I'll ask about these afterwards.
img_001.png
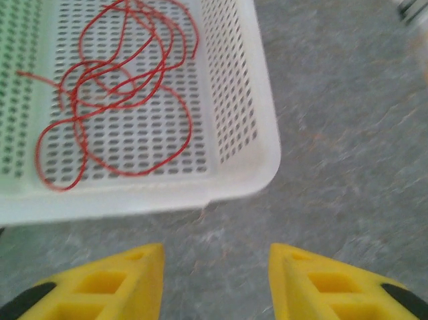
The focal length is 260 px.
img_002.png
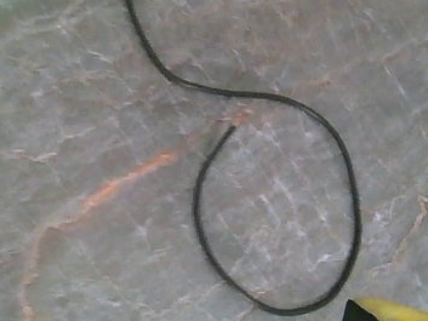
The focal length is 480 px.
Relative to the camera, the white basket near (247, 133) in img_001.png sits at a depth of 23.5 centimeters.
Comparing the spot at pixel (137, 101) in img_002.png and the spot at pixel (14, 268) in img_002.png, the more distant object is the spot at pixel (137, 101) in img_002.png.
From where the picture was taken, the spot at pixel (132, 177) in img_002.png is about 22.8 centimeters away.
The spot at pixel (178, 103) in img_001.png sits 31.9 centimeters from the camera.
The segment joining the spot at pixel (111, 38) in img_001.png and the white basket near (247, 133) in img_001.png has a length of 23.2 centimeters.
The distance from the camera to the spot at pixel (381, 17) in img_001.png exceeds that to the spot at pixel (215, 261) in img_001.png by 15.9 centimeters.
